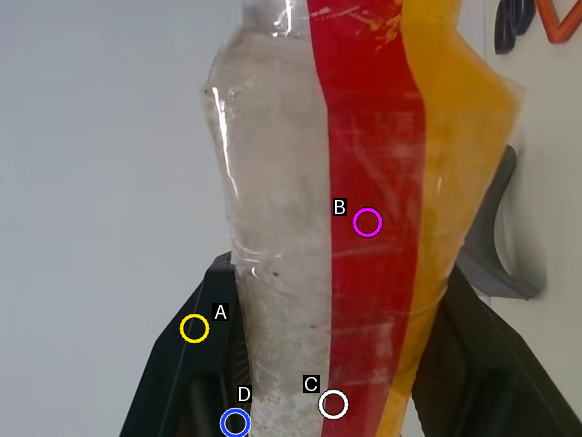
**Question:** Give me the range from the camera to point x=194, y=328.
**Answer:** 6.5 centimetres

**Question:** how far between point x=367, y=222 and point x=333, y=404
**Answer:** 3.8 centimetres

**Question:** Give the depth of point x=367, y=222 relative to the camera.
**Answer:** 5.8 centimetres

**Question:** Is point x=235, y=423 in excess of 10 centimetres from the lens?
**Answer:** no

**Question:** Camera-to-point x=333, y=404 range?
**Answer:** 7.4 centimetres

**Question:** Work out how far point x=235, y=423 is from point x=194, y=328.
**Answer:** 1.8 centimetres

